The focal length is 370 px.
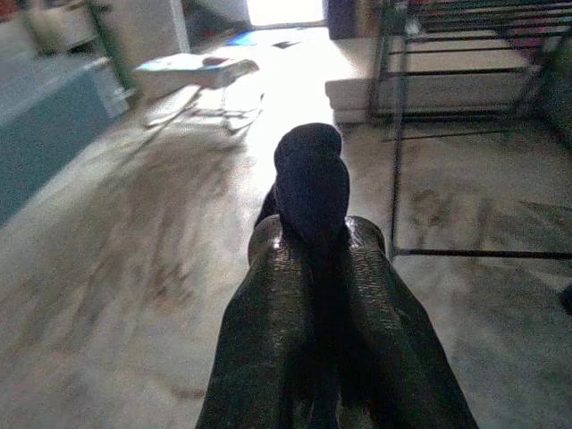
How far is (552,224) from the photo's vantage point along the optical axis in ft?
3.407

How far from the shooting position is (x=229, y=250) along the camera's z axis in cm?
106.3

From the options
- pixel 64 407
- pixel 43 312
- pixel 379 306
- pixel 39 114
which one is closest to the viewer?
pixel 379 306

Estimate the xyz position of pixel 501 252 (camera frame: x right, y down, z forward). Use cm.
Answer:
(54.9, 9.8, 93.4)

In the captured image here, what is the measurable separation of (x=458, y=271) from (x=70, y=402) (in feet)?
3.185

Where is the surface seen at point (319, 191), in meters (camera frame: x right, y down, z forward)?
(0.006, -0.005, 0.076)

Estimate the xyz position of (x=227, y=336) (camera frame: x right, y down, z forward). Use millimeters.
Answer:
(-10, 20, 61)

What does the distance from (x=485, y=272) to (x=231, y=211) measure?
763 millimetres

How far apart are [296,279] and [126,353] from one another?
36.62 inches

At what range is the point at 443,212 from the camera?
1.116m

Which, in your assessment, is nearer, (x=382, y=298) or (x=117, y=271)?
(x=382, y=298)

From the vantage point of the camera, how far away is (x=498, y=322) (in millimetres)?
838

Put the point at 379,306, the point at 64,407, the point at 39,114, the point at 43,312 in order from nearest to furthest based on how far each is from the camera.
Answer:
the point at 379,306
the point at 39,114
the point at 64,407
the point at 43,312

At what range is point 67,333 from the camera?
90.2 centimetres

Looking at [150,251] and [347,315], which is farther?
[150,251]

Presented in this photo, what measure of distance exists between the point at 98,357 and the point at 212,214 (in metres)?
0.522

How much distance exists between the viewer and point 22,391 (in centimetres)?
82.0

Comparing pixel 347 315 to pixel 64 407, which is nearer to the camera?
pixel 347 315

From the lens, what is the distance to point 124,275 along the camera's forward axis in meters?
1.023

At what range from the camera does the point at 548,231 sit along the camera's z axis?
1019mm

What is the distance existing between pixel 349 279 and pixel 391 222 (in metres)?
0.893

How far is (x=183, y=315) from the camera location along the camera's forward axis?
0.910 meters

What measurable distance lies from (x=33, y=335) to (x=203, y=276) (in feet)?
1.434
